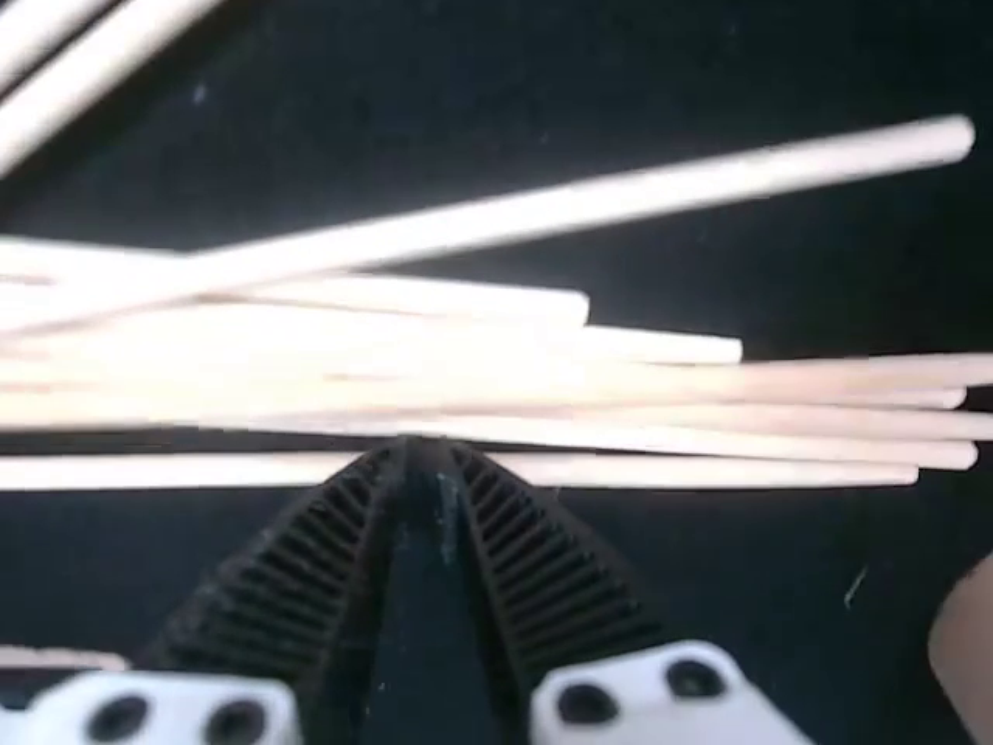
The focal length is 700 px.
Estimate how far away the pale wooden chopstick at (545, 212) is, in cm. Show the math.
Actual size ~ 14.6 cm
Edges: (51, 305), (974, 133)
Size in the image = sqrt((974 - 51)**2 + (305 - 133)**2) = 939 px
Depth = focal length * actual size / size in the image = 700 * 14.6 / 939 = 10.9 cm
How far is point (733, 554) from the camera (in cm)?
14.3
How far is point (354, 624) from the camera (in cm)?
9.5
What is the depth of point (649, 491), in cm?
13.6
